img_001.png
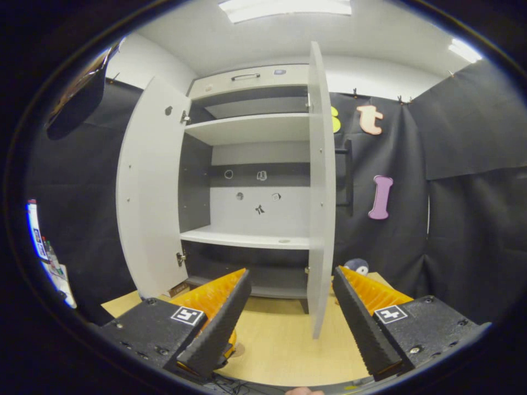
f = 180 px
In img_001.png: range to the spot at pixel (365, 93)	898 mm
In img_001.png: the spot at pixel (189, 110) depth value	564 mm
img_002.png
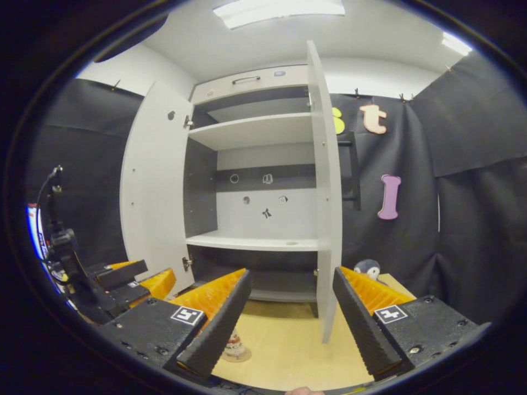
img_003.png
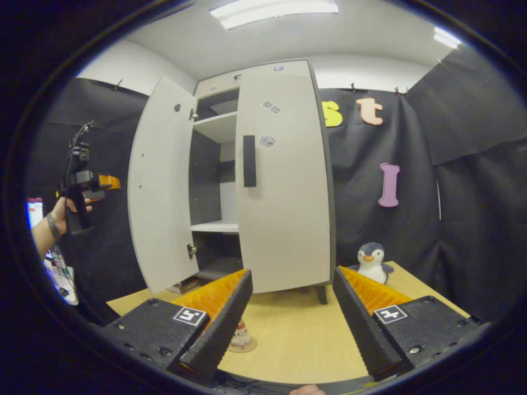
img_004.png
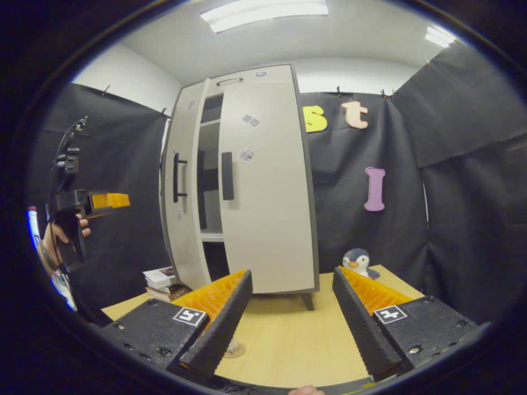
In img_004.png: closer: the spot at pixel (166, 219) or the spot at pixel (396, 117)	The spot at pixel (166, 219)
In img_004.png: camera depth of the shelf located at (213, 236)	590 mm
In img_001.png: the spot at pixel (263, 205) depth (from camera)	798 mm
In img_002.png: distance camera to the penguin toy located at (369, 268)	533 mm
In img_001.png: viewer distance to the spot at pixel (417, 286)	743 mm
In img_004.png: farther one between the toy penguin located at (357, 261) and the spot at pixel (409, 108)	The spot at pixel (409, 108)
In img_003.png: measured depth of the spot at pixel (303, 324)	415 mm
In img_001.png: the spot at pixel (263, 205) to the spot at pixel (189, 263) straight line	444 mm
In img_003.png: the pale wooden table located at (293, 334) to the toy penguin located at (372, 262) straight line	435 mm
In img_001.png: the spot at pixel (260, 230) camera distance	802 mm
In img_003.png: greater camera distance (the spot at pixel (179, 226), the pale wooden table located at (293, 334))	The spot at pixel (179, 226)
